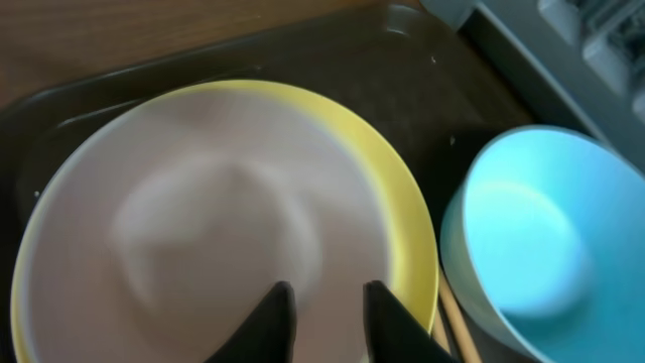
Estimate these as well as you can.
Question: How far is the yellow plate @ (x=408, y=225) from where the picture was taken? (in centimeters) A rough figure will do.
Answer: 18 cm

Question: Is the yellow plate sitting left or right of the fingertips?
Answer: Right

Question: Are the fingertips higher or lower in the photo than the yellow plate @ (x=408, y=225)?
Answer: Lower

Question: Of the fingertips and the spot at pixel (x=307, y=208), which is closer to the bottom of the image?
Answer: The fingertips

